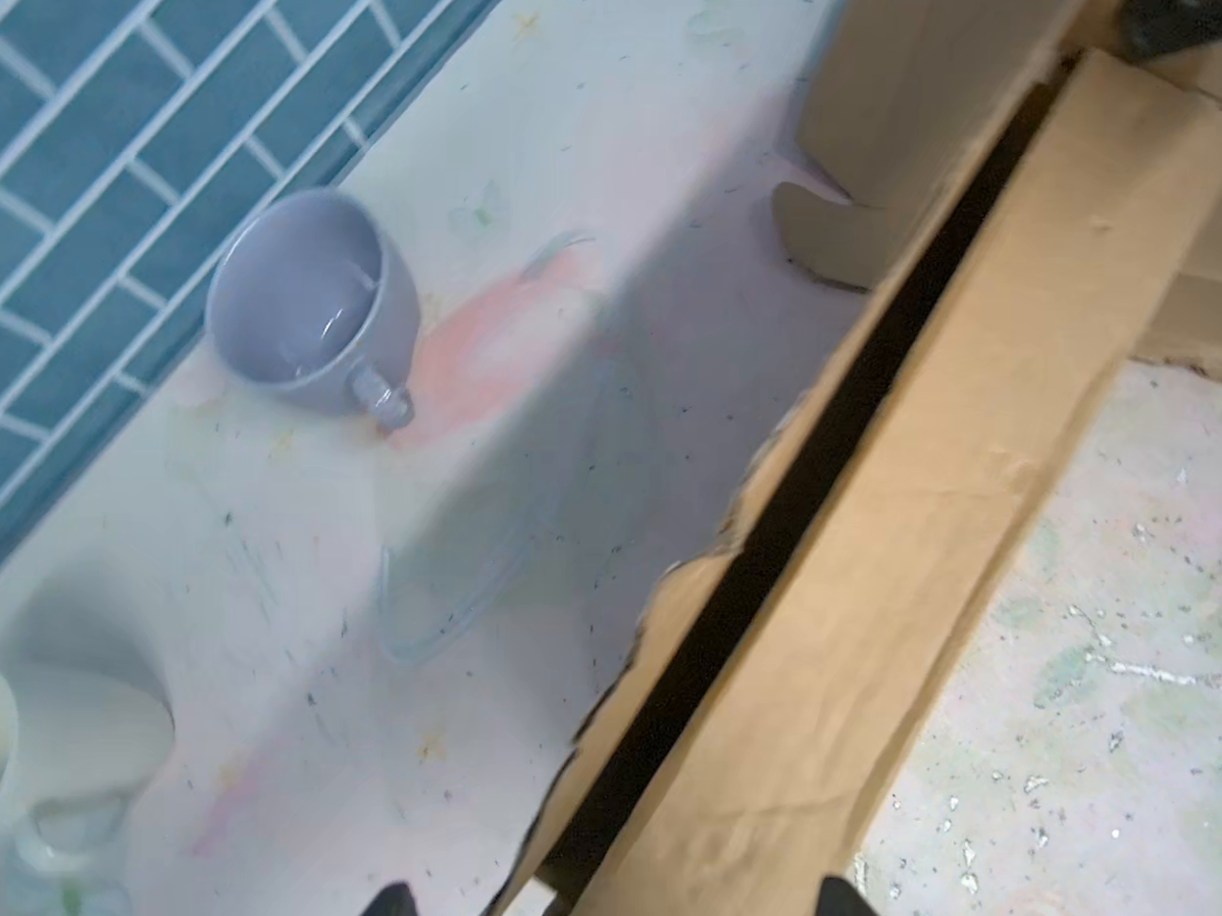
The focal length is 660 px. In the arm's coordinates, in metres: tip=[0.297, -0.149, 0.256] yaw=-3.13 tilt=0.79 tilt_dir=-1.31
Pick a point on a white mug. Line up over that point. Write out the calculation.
White mug: pixel (23, 753)
Going straight down, the gripper lands at: (668, 845)
Offset right in the picture: about -0.325 m
Offset up in the picture: about 0.021 m
Picture right, in the arm's axes = (cos(yaw), sin(yaw)) = (cos(-3.13), sin(-3.13)) = (-1.000, -0.012)
Picture up, in the arm's axes = (-sin(yaw), cos(yaw)) = (0.012, -1.000)
Move = offset right * picture right + offset up * picture up = -0.325 * (-1.000, -0.012) + 0.021 * (0.012, -1.000) = (0.325, -0.017) m
New position = tip + move = (0.297, -0.149) + (0.325, -0.017) = (0.622, -0.166) m
Distance to move = sqrt(0.325^2 + (-0.017)^2) = 0.325 m
Lined up before moving (within 0.02 m)? 0.325 >= 0.02, so no
